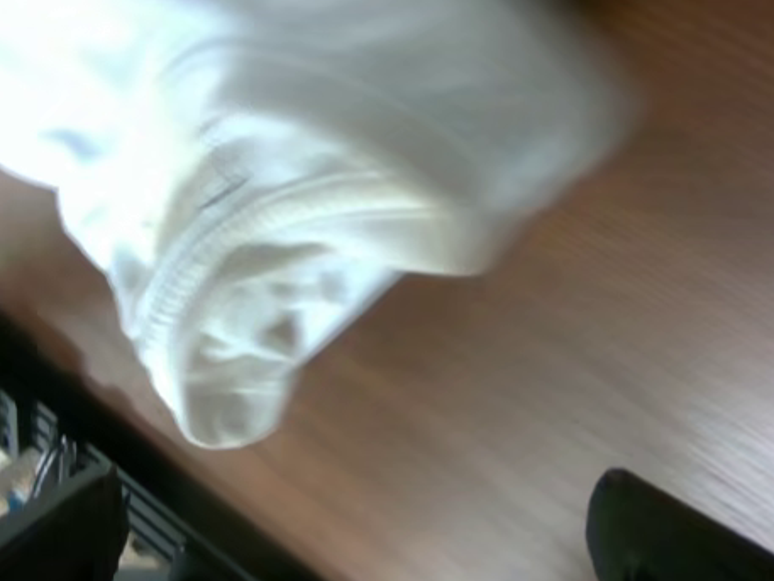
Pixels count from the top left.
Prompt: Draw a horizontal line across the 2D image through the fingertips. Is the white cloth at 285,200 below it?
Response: No.

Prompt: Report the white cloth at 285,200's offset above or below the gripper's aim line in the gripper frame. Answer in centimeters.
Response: Move 3.3 centimeters up.

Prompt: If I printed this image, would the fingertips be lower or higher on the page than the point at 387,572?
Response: The fingertips are higher in the image.

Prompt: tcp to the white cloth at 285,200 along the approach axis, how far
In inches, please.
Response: The white cloth at 285,200: 2.7 inches.

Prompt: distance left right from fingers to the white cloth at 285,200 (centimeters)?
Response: 1.9 centimeters to the left or so.

